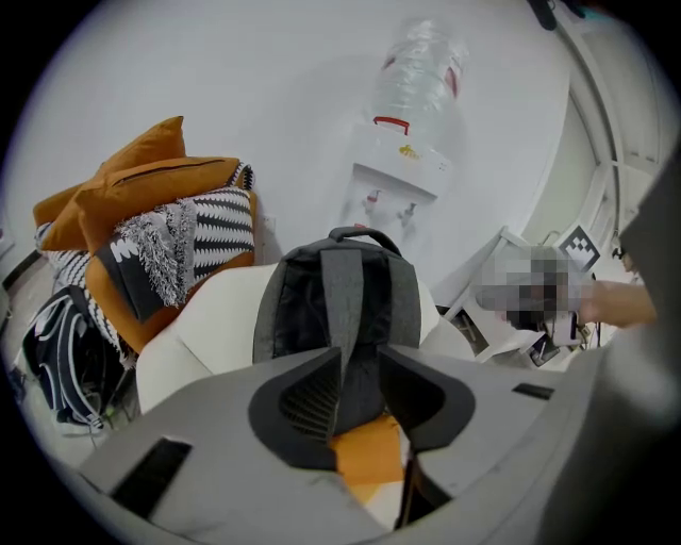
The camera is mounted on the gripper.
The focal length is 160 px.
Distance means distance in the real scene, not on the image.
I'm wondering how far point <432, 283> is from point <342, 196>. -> The distance is about 841 mm.
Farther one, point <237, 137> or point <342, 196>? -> Point <237, 137> is farther.
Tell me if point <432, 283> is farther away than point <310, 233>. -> yes
